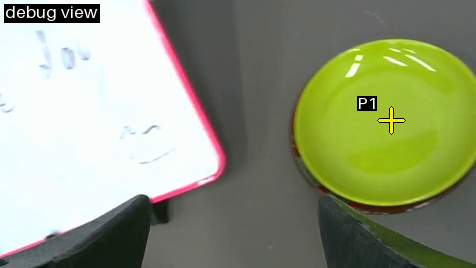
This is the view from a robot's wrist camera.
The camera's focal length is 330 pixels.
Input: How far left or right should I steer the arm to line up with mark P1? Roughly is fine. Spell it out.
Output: right: one hundred thirty-six millimetres
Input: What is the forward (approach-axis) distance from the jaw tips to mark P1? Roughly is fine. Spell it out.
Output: one hundred twenty-nine millimetres
